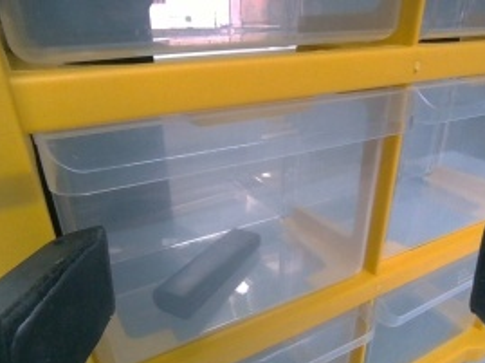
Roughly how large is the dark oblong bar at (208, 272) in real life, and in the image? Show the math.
Real size ≈ 4.0 cm
Opposite edges: (163, 310), (256, 233)
Size in the image = sqrt((256 - 163)^2 + (310 - 233)^2) = 121 px
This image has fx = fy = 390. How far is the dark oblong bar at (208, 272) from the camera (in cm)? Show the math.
Depth = focal length * real size / size in the image = 390 * 4.0 / 121 = 12.9 cm
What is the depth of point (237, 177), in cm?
12.3
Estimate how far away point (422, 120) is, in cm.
14.2
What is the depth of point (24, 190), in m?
0.083
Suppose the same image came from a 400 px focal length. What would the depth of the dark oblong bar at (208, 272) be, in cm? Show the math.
Depth = focal length * real size / size in the image = 400 * 4.0 / 121 = 13.2 cm
